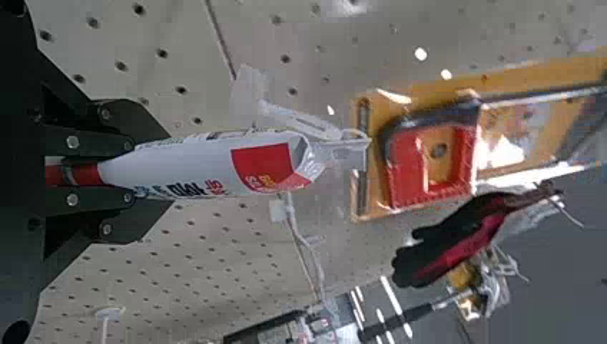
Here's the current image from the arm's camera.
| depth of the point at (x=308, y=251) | 44.2 cm. |
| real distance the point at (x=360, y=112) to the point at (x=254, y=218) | 20.2 cm. |
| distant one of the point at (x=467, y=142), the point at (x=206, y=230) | The point at (x=206, y=230). |
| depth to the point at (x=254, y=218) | 35.8 cm. |
